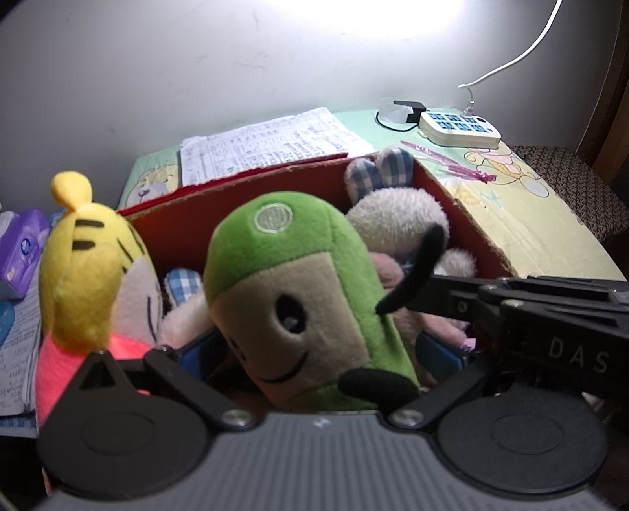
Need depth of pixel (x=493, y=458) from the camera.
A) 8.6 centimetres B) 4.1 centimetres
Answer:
B
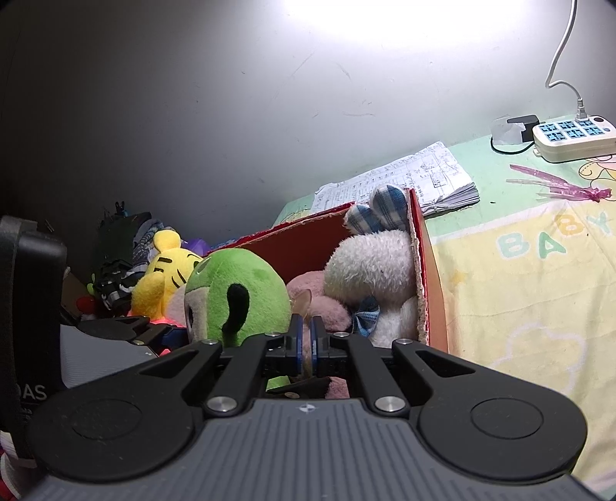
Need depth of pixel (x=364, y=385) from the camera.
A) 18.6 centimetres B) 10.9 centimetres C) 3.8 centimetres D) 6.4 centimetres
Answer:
D
